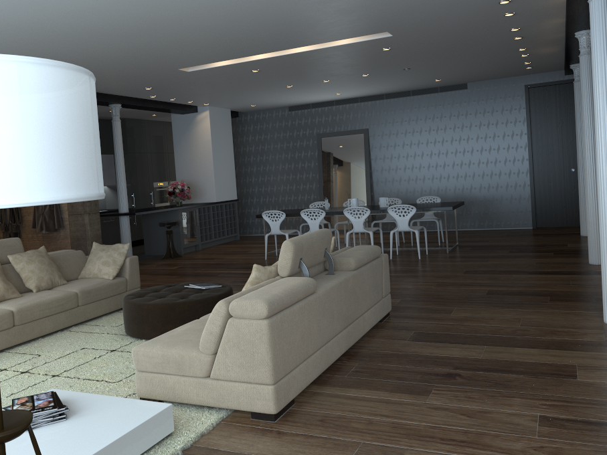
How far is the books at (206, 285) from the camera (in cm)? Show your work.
Endpoints: (185, 287), (220, 287)
Actual size ≈ 33.9 cm
Apparent size = 220 - 185 = 35 px
Focal length ≈ 590 px
Distance from the camera = focal length * actual size / apparent size = 590 * 33.9 / 35 = 571.5 cm
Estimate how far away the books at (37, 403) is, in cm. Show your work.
Endpoints: (11, 406), (58, 398)
Actual size ≈ 25.6 cm
Apparent size = sqrt((58 - 11)^2 + (406 - 398)^2) = 48 px
Distance from the camera = focal length * actual size / apparent size = 590 * 25.6 / 48 = 314.7 cm
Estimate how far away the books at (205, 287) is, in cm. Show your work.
Endpoints: (184, 286), (221, 287)
Actual size ≈ 35.7 cm
Apparent size = sqrt((221 - 184)^2 + (287 - 286)^2) = 37 px
Distance from the camera = focal length * actual size / apparent size = 590 * 35.7 / 37 = 569.3 cm
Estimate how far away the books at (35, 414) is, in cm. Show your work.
Endpoints: (3, 410), (68, 410)
Actual size ≈ 35.3 cm
Apparent size = 68 - 3 = 65 px
Distance from the camera = focal length * actual size / apparent size = 590 * 35.3 / 65 = 320.4 cm
